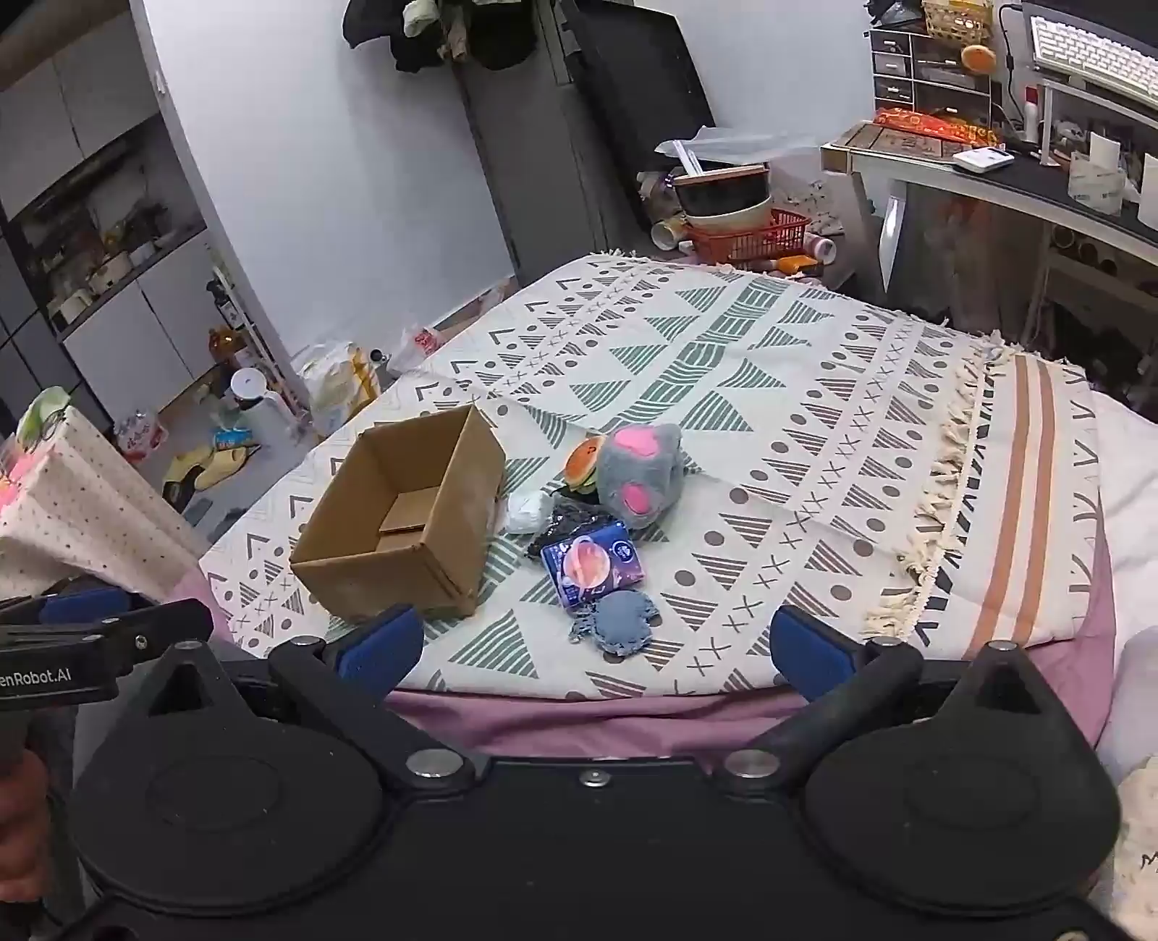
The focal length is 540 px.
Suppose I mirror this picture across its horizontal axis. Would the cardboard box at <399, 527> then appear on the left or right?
left
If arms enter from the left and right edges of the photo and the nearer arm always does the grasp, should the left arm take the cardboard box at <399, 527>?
yes
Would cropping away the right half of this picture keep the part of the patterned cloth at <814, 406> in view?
no
